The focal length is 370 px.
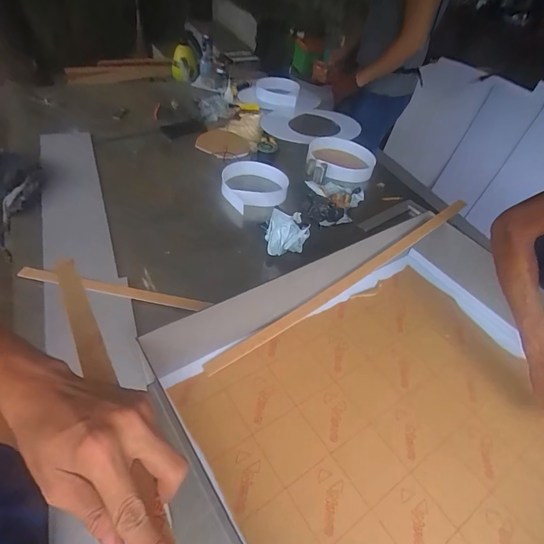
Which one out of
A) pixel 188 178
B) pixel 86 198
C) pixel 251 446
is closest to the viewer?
pixel 251 446

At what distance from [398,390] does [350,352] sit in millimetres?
117

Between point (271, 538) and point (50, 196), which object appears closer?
point (271, 538)

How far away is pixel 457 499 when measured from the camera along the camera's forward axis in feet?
1.98

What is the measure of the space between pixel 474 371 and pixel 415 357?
0.13 metres

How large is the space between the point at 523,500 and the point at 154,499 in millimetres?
666

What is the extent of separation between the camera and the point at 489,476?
630 millimetres

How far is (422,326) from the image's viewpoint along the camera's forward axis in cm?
81.8

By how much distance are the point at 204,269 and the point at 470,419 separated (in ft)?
2.12

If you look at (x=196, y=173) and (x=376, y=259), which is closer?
(x=376, y=259)

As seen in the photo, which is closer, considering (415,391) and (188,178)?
(415,391)

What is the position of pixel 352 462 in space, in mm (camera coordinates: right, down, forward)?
(139, 327, 627)

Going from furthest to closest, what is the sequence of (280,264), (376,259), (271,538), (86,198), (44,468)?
(86,198), (280,264), (376,259), (271,538), (44,468)

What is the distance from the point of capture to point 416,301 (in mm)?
868

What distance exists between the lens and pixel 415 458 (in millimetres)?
635

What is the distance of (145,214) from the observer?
1.01m

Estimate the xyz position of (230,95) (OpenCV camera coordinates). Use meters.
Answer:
(-0.169, -0.718, 1.484)

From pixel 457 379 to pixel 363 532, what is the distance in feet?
1.15

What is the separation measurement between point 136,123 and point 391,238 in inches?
37.03

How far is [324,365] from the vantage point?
29.08 inches

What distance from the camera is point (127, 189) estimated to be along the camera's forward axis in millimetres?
1068

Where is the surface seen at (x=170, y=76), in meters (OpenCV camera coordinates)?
(-0.506, -0.977, 1.823)

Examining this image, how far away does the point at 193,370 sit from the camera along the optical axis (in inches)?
28.19
